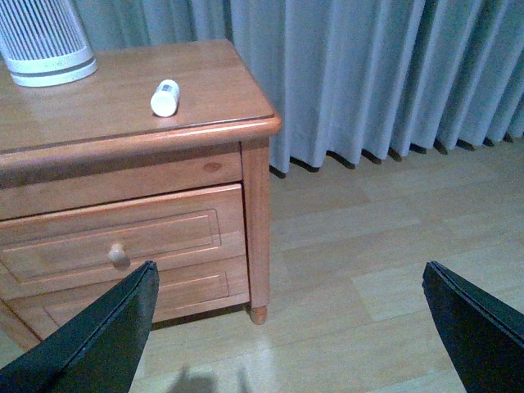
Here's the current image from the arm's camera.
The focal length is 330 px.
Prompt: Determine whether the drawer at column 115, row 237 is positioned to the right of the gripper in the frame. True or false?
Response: false

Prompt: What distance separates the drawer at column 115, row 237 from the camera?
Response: 18.0 inches

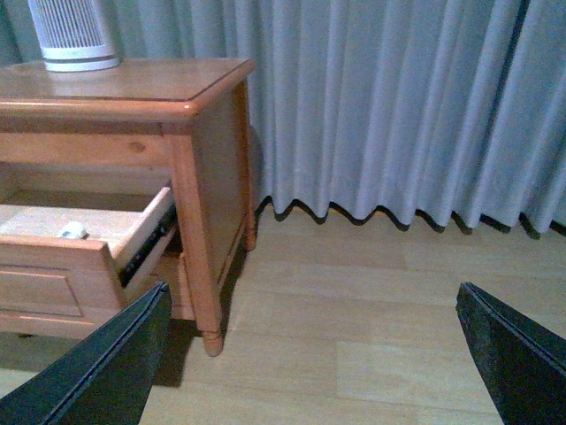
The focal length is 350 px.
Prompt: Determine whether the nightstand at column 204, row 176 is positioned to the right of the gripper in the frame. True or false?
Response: false

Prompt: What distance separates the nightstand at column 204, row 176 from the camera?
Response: 20.4 inches

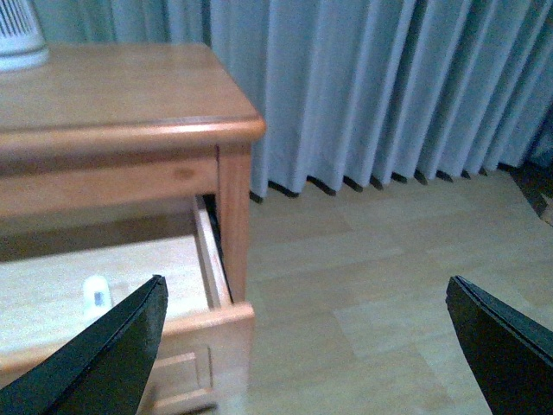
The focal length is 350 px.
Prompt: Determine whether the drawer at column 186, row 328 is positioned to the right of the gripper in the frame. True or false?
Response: false

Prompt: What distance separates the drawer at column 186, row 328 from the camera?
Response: 10.7 inches

